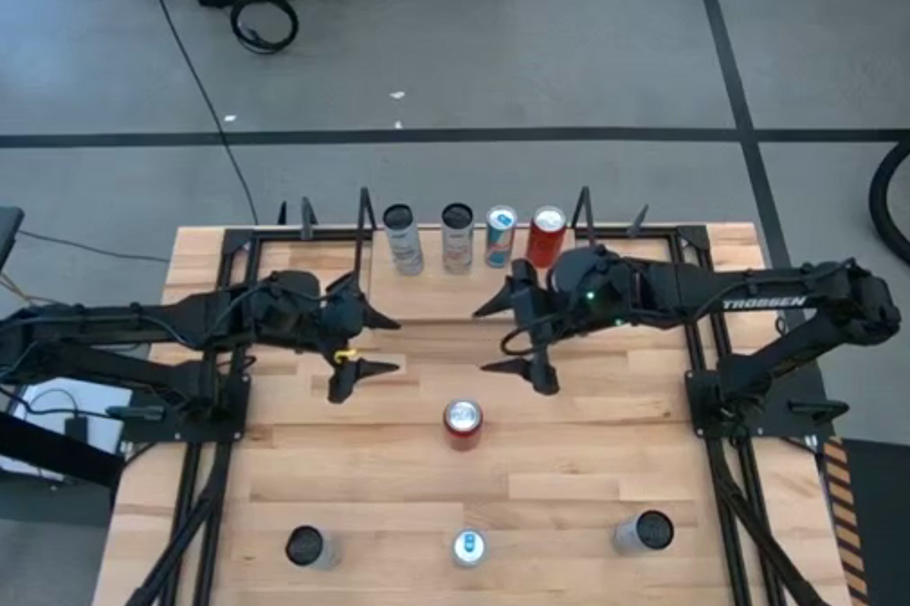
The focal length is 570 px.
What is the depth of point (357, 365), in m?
0.792
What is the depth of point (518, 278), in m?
0.763
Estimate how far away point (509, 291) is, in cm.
76.6
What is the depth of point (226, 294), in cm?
73.6
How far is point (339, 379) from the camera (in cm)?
76.6
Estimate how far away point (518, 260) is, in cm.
77.0
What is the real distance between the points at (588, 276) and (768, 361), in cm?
38.5
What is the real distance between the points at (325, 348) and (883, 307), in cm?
69.8
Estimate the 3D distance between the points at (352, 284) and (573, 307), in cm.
31.9
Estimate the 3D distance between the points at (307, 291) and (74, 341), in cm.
28.4
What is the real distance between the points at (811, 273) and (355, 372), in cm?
57.1
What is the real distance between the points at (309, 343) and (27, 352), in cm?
32.3
